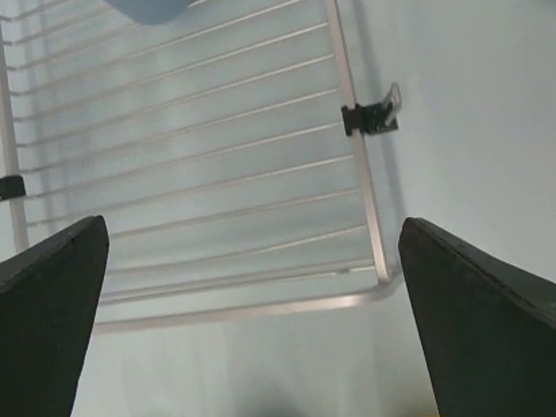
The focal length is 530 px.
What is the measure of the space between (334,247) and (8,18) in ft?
1.316

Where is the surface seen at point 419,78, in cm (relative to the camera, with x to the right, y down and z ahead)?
(10.2, -9.4, 38.1)

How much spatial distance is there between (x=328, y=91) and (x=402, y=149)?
72 millimetres

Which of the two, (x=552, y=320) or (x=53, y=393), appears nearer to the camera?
(x=552, y=320)

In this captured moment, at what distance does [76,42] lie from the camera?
0.485 meters

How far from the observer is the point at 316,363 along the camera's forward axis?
0.422m

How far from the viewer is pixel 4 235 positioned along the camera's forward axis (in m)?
0.528

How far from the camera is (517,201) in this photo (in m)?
0.365

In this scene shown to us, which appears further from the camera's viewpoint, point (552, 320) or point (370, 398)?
point (370, 398)

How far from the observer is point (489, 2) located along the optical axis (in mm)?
362

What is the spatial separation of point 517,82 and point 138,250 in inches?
13.15

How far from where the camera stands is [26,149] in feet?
1.687

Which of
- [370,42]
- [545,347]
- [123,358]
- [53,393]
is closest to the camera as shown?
[545,347]

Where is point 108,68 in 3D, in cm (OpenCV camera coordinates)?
(-15.7, -13.0, 47.4)

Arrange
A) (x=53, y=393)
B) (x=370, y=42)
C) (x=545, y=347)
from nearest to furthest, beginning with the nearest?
(x=545, y=347), (x=53, y=393), (x=370, y=42)

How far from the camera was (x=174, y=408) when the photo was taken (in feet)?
1.540

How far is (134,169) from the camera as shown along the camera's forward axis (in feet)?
1.541

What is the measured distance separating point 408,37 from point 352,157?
9.7 cm

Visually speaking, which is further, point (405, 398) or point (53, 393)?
point (405, 398)

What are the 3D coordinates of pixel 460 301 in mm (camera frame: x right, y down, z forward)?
(37, 19, 110)

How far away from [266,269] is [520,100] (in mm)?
225

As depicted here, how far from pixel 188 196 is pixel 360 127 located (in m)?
0.181

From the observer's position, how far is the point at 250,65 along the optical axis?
426 millimetres
